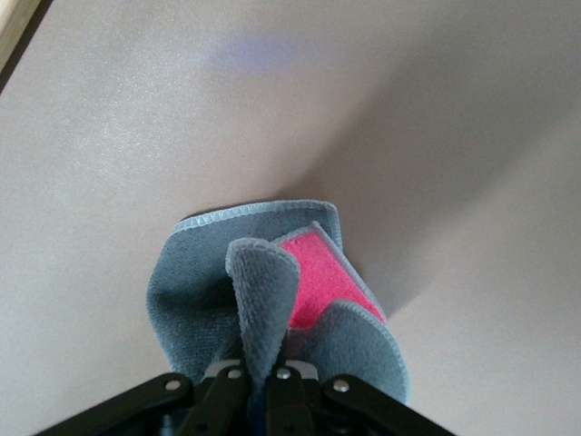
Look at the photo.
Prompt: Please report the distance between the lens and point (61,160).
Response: Approximately 18.1 cm

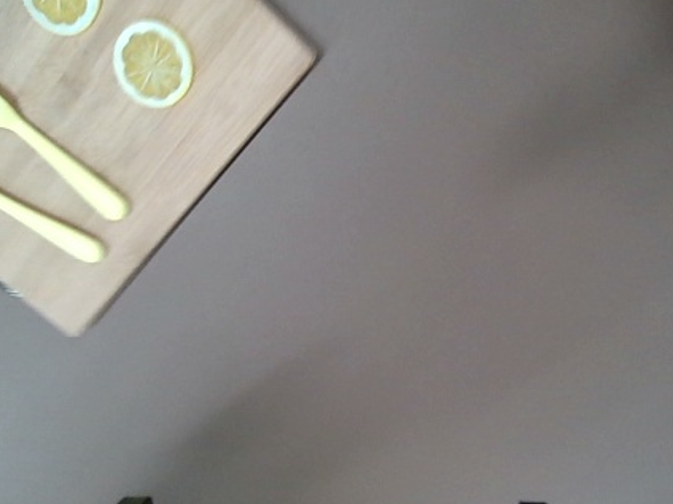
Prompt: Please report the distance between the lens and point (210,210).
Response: Approximately 51.3 cm

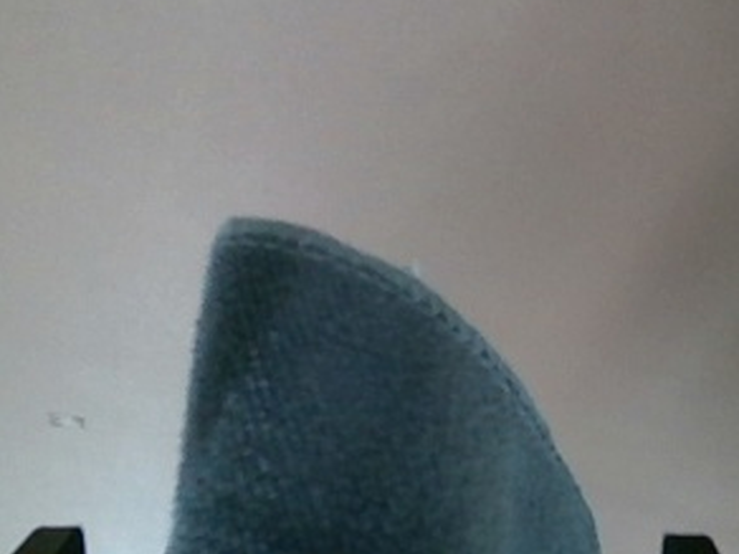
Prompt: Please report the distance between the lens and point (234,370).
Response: Approximately 15.2 cm

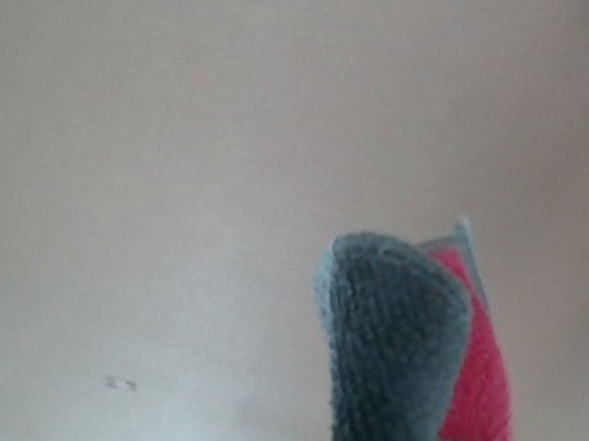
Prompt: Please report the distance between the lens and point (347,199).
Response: Approximately 54.9 cm

